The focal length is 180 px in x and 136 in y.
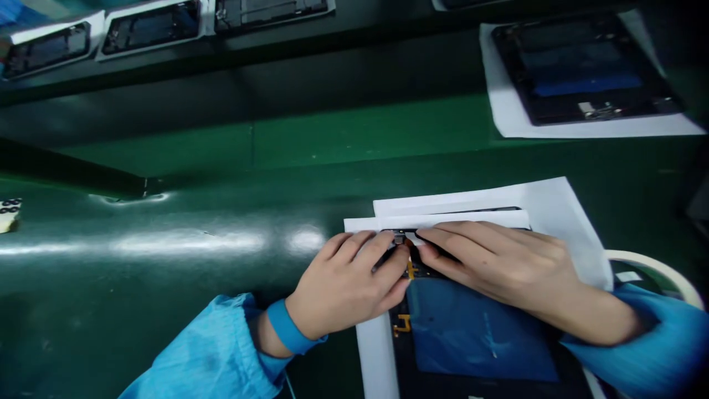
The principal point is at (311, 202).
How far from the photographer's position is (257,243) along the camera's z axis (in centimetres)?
24.0

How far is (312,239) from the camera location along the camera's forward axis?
231 mm

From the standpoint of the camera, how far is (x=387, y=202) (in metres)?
0.226

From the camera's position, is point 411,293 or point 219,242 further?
point 219,242

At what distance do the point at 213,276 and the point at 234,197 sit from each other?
14.2 centimetres

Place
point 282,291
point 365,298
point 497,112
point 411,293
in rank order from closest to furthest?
point 365,298, point 411,293, point 282,291, point 497,112

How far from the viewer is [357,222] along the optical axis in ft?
0.748

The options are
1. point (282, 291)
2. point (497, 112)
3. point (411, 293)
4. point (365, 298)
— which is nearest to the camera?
point (365, 298)

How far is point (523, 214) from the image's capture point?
0.199 m

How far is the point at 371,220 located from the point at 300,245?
0.100m

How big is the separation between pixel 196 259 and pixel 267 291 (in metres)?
0.115

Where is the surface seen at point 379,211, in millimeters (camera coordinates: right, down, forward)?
(87, 15, 228)

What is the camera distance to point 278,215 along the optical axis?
0.247 m

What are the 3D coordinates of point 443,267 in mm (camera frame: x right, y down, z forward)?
(126, 82, 170)

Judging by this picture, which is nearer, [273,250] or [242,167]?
[273,250]

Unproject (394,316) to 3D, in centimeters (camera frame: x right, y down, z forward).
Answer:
(8.6, 15.7, 18.6)

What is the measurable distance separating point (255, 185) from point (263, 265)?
145 mm

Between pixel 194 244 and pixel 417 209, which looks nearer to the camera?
pixel 417 209

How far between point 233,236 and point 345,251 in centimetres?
15.9

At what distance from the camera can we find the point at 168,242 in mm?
260

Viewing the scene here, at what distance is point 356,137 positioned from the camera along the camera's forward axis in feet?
0.900

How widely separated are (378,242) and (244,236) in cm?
17.3

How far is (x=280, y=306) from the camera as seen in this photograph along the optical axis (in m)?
0.181
